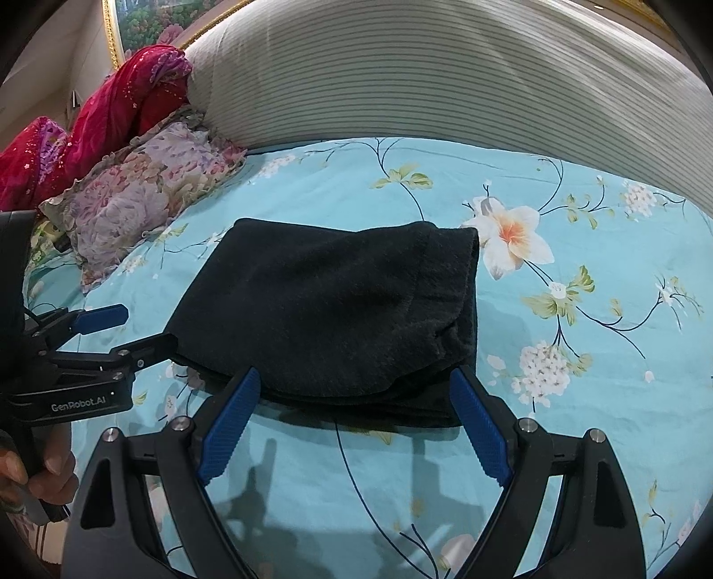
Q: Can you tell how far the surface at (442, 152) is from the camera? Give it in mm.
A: Around 312 millimetres.
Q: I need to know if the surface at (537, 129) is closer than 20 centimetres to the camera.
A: no
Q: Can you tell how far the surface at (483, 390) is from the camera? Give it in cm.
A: Depth: 9.5 centimetres.
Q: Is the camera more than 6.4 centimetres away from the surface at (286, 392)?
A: yes
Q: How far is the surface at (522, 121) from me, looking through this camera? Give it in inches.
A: Maybe 10.5 inches.
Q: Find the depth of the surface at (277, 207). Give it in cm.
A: Looks like 35.1 centimetres.
